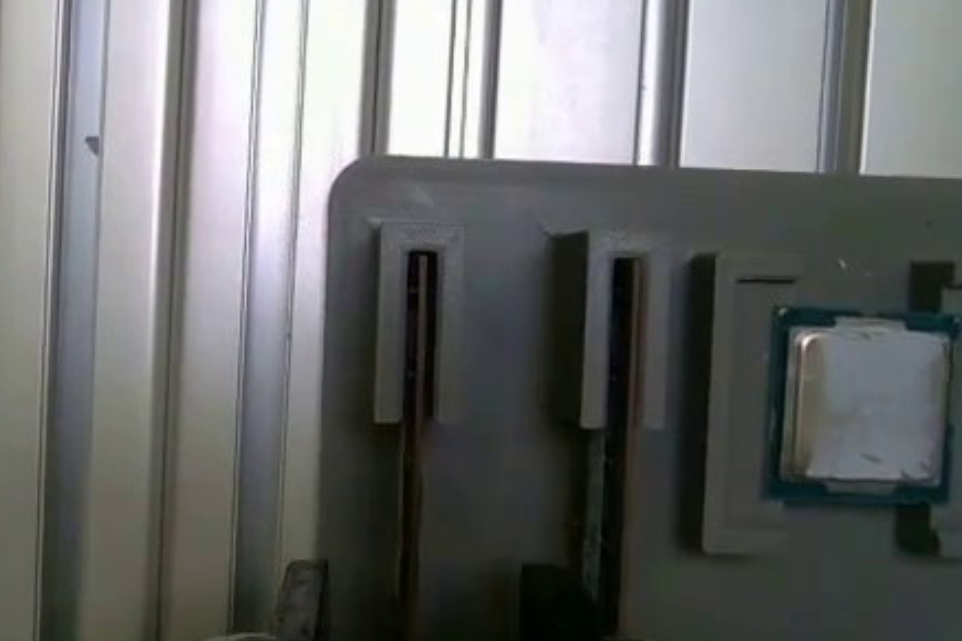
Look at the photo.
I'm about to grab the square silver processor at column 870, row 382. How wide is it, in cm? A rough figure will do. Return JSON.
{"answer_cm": 3}

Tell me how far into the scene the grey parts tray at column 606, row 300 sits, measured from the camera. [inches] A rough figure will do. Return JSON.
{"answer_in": 6}

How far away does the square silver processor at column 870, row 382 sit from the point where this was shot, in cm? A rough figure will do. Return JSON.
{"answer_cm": 16}

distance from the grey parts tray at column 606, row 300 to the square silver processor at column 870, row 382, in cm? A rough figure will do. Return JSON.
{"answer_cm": 6}

